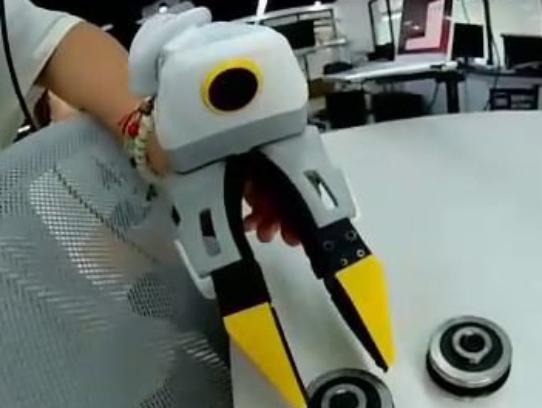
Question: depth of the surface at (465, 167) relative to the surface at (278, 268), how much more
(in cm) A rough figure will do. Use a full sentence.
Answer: With the surface at (278, 268) set to zero depth, the surface at (465, 167) sits at 9 cm.

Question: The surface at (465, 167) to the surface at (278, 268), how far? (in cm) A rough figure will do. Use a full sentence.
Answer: Measured in 3D, the distance from the surface at (465, 167) to the surface at (278, 268) is 27 cm.

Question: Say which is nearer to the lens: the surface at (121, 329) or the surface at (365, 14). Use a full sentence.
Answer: Measured from the camera, the closer of the surface at (121, 329) and the surface at (365, 14) is the surface at (121, 329).

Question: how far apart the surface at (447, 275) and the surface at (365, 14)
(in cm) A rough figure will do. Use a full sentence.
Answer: The distance from the surface at (447, 275) to the surface at (365, 14) is 573 cm.

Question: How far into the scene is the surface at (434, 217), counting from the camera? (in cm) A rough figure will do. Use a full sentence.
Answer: From the viewpoint of this photo, the surface at (434, 217) is 26 cm away.

